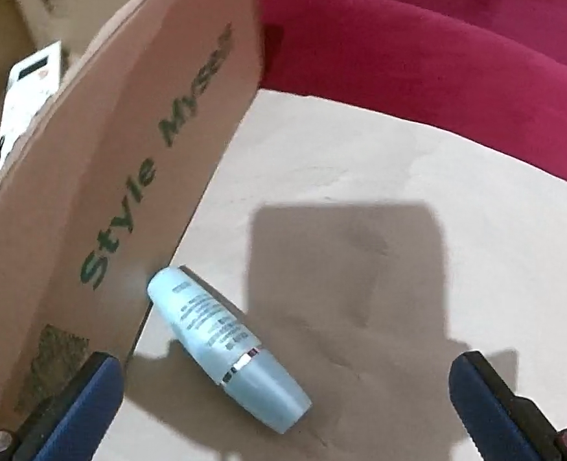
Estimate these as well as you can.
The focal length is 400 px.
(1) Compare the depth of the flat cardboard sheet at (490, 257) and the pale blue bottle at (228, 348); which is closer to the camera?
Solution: pale blue bottle
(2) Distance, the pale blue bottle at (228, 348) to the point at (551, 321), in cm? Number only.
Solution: 16.0
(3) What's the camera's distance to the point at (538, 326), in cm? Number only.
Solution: 16.7
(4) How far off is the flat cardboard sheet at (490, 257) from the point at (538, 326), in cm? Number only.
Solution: 4.4
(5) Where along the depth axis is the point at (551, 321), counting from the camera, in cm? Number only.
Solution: 16.7
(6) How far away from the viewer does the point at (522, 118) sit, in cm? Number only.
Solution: 22.3
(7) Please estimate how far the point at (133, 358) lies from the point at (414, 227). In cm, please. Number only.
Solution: 15.1
